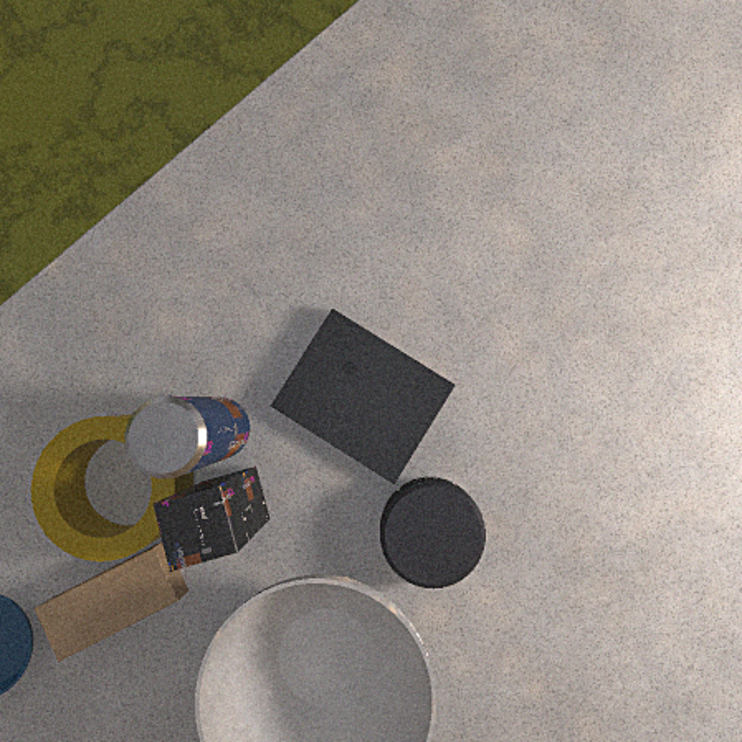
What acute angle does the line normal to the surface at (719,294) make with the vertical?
0 deg
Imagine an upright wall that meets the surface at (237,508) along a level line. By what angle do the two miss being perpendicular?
90 deg
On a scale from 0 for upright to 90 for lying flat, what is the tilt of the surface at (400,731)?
28 deg
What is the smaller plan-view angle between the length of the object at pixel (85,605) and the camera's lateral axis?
27 deg
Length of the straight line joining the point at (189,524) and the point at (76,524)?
0.14 m
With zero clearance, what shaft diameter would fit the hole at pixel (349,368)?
0.01 m
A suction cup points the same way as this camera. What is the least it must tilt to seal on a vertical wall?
87 deg
